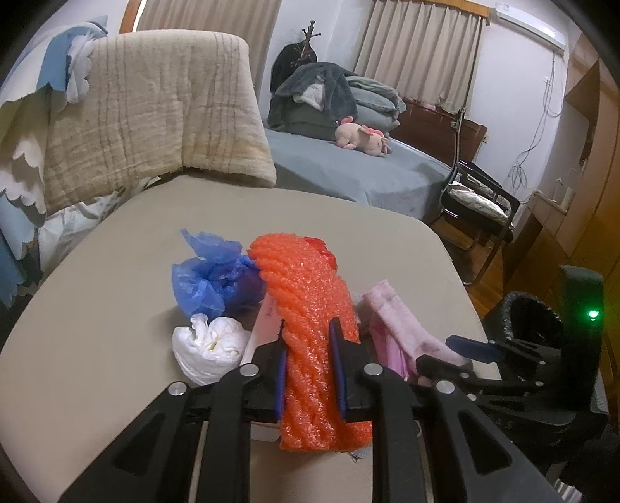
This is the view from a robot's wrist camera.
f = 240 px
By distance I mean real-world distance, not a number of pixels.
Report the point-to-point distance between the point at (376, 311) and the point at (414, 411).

0.133 meters

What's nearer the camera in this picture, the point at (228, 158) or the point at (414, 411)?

The point at (414, 411)

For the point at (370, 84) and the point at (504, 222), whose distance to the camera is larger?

The point at (370, 84)

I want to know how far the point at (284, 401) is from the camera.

0.079 meters

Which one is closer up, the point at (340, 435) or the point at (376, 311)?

The point at (340, 435)

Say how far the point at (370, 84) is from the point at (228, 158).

1.327 meters

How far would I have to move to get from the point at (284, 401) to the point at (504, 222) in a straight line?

1.345 meters

